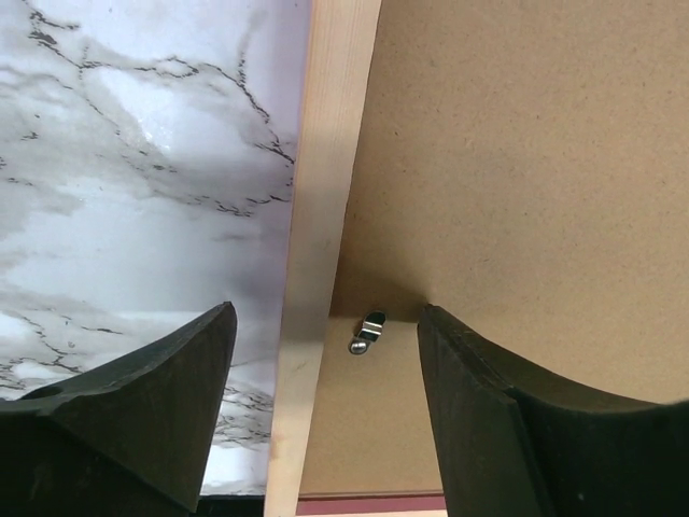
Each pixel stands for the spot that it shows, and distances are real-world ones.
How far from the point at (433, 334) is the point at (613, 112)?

86 mm

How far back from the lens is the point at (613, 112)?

125 mm

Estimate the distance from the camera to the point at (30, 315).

148 mm

